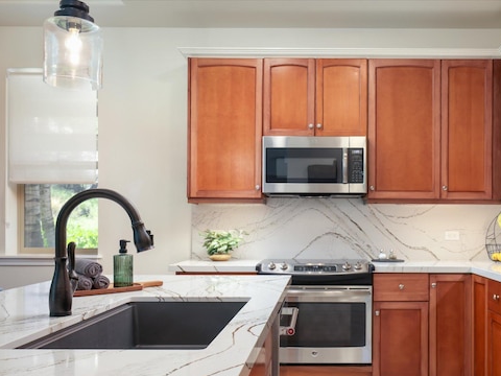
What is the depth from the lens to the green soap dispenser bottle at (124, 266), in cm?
162.9
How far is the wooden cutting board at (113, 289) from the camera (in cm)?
156.8
